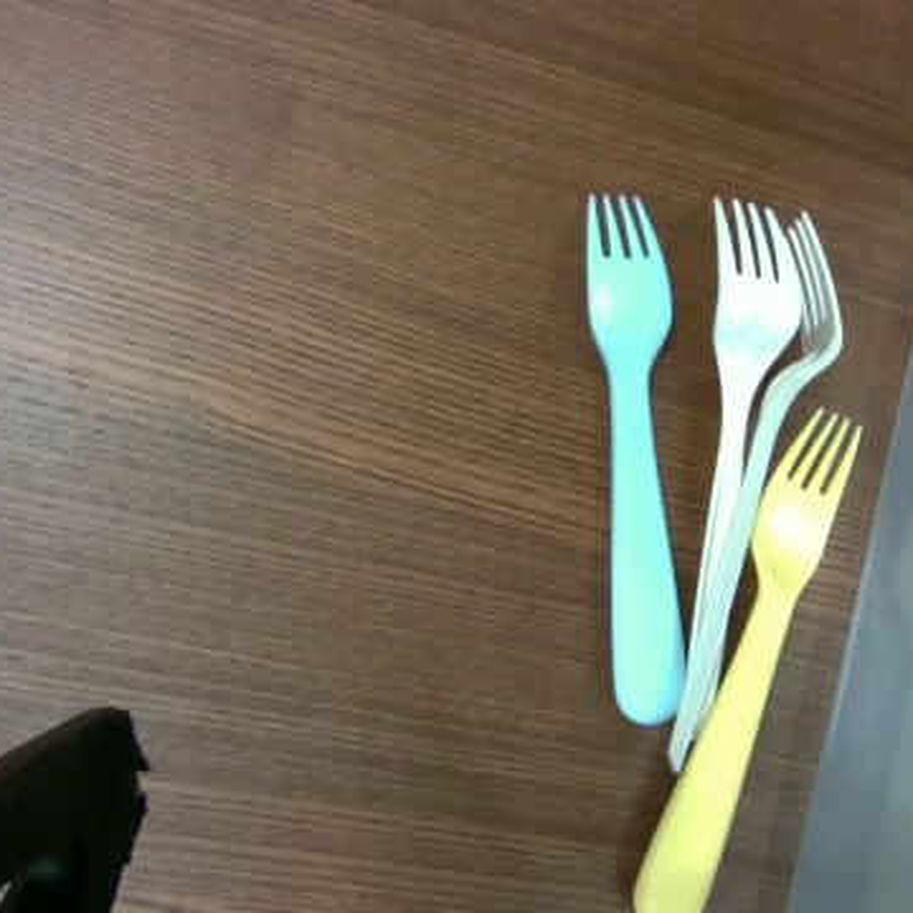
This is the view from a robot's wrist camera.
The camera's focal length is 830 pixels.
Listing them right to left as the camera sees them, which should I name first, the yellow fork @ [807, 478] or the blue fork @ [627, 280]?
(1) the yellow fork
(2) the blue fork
1
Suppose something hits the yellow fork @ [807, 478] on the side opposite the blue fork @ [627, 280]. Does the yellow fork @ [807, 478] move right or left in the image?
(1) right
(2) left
2
